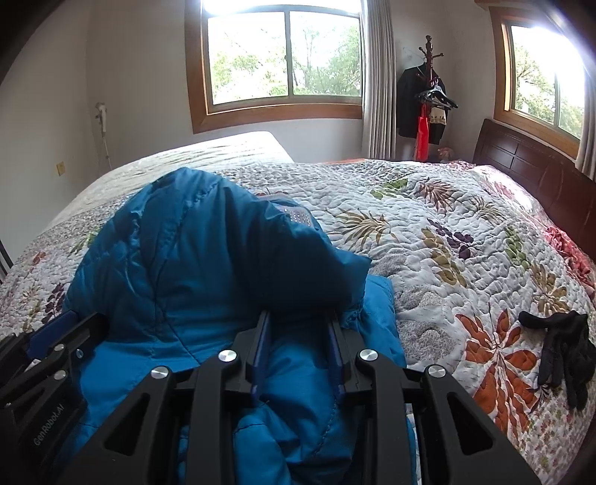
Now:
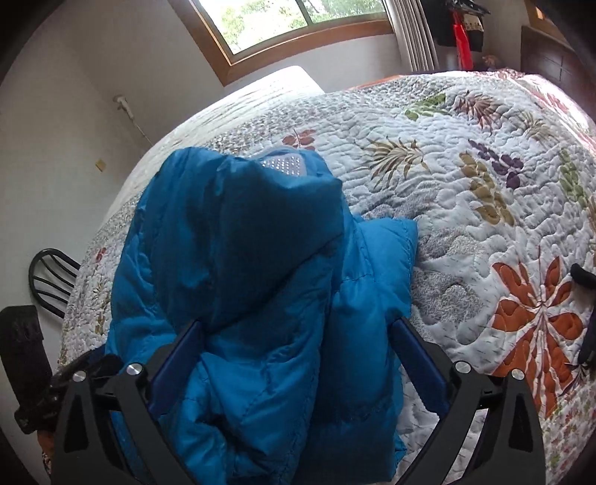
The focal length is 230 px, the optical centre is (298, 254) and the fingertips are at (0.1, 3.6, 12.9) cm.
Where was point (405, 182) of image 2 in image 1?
[378, 247]
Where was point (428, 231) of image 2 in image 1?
[400, 287]
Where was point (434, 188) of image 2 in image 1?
[403, 253]
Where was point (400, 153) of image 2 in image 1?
[371, 223]
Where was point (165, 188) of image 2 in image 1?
[176, 203]
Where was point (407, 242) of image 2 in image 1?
[390, 294]
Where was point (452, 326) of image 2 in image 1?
[431, 363]
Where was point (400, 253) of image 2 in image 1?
[389, 299]
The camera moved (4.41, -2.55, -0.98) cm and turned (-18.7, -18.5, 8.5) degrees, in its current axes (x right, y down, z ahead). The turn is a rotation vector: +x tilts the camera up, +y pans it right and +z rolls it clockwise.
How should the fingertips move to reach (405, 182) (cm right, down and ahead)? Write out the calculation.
In image 1: (378, 247)
Lens distortion: too large to triangulate
Depth by eye ≈ 18.4 cm
Right of the camera ≈ 9.7 cm
Down from the camera ≈ -6.5 cm
Offset = (right, down, depth) − fingertips = (9.7, -6.5, 18.4) − (0.1, 3.6, 12.9) = (9.6, -10.1, 5.5) cm
Is that point where the fingertips would close? no
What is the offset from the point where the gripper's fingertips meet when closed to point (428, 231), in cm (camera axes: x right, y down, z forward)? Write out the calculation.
In image 1: (400, 287)
Lens distortion: large, but it has little effect on this depth
With the camera's turn undone = (400, 287) rotated by (18.7, 18.5, -8.5) degrees = (511, 183)
Parallax in x = 511 − 428 = 83 px
Pixels from centre = 511 − 298 = 213 px
Depth = (focal length × move right − pixels from centre × move ahead) / parallax = (230 × 4.41 − 213 × (-0.98)) / 83 = (1014.3 − (-208.74)) / 83 = 1223.04 / 83 = 14.7 cm
Right of the camera ≈ 9.4 cm
Down from the camera ≈ -1.7 cm
Offset = (right, down, depth) − fingertips = (9.4, -1.7, 14.7) − (0.1, 3.6, 12.9) = (9.3, -5.3, 1.8) cm
Is that point where the fingertips would close? no
